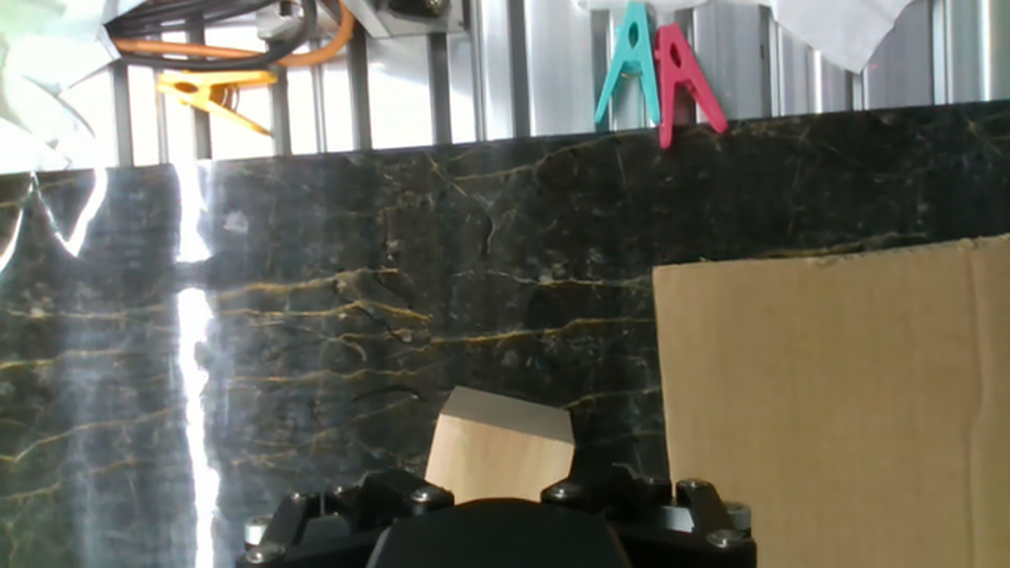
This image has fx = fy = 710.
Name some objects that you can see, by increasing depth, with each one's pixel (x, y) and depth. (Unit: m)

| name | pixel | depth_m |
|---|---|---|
| orange cable | [346, 29] | 0.327 |
| teal clothespin | [633, 54] | 0.335 |
| red clothespin | [677, 65] | 0.338 |
| black cable | [278, 51] | 0.340 |
| brown cardboard sheet | [859, 406] | 0.341 |
| clear plastic wrap | [46, 46] | 0.346 |
| orange clothespin | [209, 92] | 0.347 |

